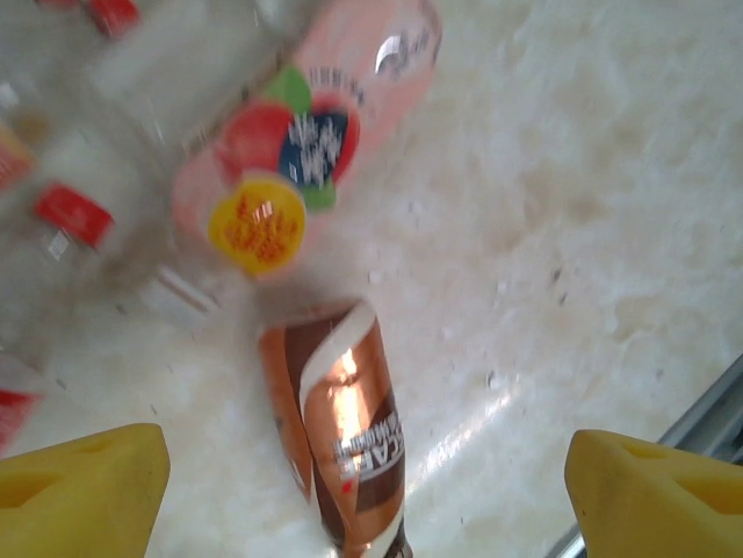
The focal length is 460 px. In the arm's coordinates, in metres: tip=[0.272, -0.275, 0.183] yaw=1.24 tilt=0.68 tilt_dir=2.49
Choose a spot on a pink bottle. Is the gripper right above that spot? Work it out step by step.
Pink bottle: pixel (308, 129)
Spot straight below the gripper: (304, 407)
Gap right in the image ≈ -0.003 m
Gap up in the image ≈ 0.124 m
Image right, in the arm's axes = (cos(yaw), sin(yaw)) = (cos(1.24), sin(1.24)) = (0.325, 0.946)
Image up, in the arm's axes = (-sin(yaw), cos(yaw)) = (-0.946, 0.325)
Move = gap right × image right + gap up × image up = -0.003 × (0.325, 0.946) + 0.124 × (-0.946, 0.325) = (-0.118, 0.037) m
Goal = tip + move = (0.272, -0.275) + (-0.118, 0.037) = (0.154, -0.238) m
Distance to move = √((-0.118)² + 0.037²) = 0.124 m
Lined up (within 0.02 m)? 0.124 ≥ 0.02, so no
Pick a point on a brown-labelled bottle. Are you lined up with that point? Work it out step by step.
Brown-labelled bottle: pixel (343, 442)
Spot straight below the gripper: (304, 407)
Gap right in the image ≈ 0.017 m
Gap up in the image ≈ -0.014 m
Image right, in the arm's axes = (cos(yaw), sin(yaw)) = (cos(1.24), sin(1.24)) = (0.325, 0.946)
Image up, in the arm's axes = (-sin(yaw), cos(yaw)) = (-0.946, 0.325)
Move = gap right × image right + gap up × image up = 0.017 × (0.325, 0.946) + (-0.014) × (-0.946, 0.325) = (0.019, 0.012) m
Goal = tip + move = (0.272, -0.275) + (0.019, 0.012) = (0.291, -0.263) m
Distance to move = √(0.019² + 0.012²) = 0.022 m
Lined up (within 0.02 m)? 0.022 ≥ 0.02, so no
